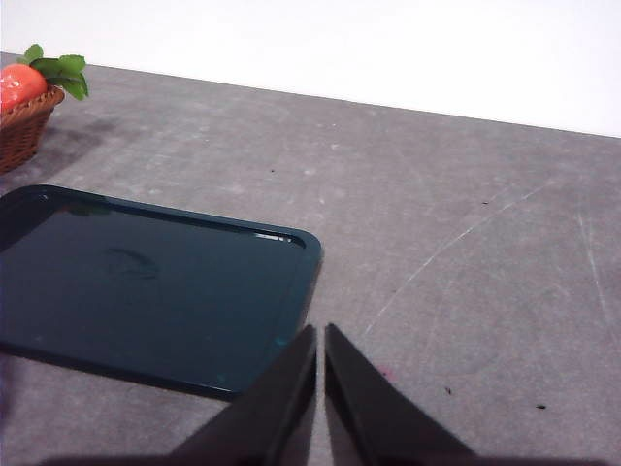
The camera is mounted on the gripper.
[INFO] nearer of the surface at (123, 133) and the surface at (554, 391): The surface at (554, 391)
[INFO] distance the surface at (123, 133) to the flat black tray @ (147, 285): 29 cm
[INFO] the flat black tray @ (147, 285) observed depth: 30 cm
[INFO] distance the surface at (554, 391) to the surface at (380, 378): 22 cm
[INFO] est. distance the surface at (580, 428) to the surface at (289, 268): 20 cm
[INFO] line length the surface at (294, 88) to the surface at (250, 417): 70 cm
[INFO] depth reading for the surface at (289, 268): 33 cm
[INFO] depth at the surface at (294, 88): 72 cm
